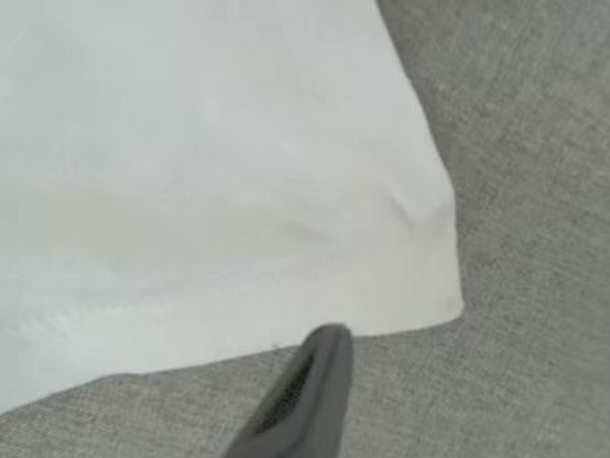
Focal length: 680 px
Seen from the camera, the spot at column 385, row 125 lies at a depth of 14.1cm.
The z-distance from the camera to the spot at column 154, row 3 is 13.4cm.
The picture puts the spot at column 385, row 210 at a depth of 14.6cm.
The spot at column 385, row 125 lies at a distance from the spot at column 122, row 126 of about 5.0cm.
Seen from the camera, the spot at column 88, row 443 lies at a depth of 16.1cm.
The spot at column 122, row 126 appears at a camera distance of 14.1cm.
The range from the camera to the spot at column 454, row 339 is 15.6cm.
